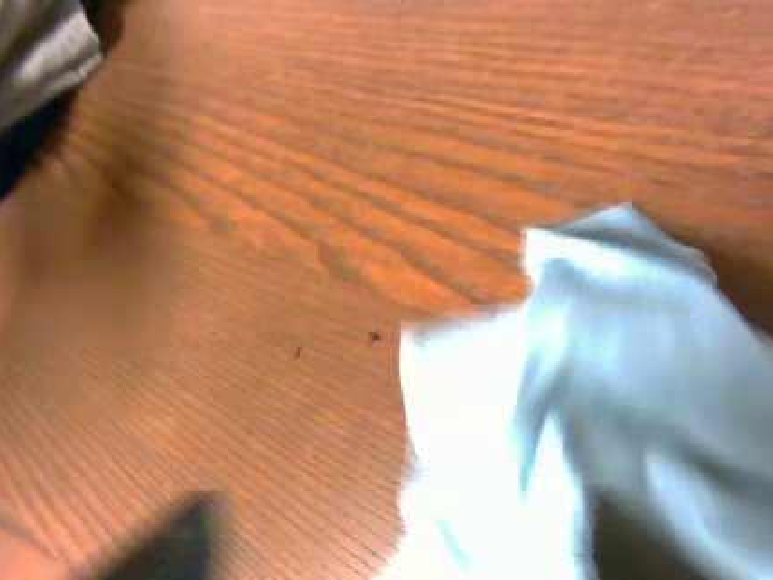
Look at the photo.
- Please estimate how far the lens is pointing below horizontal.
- 54°
